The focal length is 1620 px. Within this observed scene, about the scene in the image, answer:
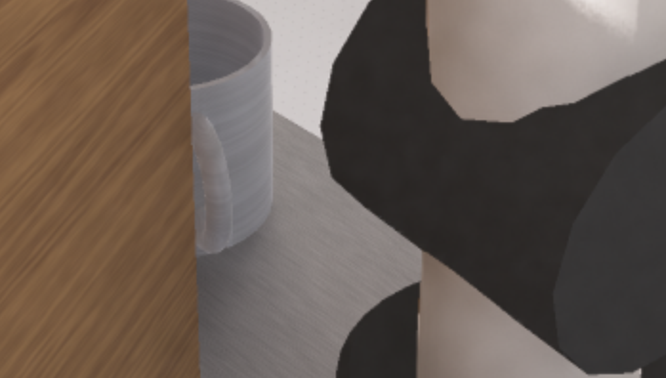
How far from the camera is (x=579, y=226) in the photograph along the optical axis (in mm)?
418

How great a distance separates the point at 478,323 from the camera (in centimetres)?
48.2

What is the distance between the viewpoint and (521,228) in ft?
1.413

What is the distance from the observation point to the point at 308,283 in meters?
0.625

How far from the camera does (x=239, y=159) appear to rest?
626 millimetres

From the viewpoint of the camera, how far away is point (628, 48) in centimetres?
42.3

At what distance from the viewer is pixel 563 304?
1.414 ft

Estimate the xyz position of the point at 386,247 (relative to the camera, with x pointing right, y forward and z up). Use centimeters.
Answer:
(2.1, 64.6, -2.3)

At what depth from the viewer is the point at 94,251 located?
410 millimetres

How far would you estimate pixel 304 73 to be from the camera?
205.0cm

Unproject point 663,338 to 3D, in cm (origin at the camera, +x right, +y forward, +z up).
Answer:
(9.6, 47.2, -4.4)
